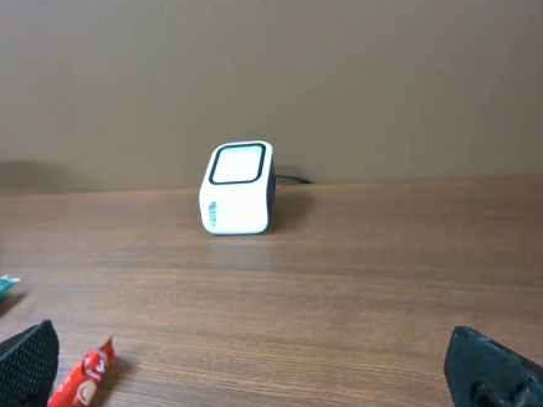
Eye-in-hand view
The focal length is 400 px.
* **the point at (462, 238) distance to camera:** 46 centimetres
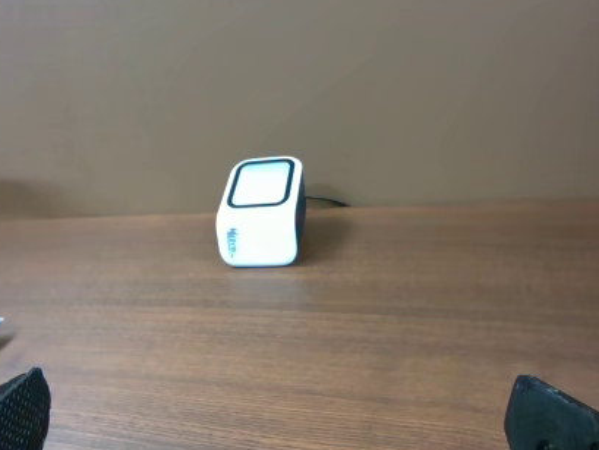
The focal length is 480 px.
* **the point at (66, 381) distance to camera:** 39 centimetres
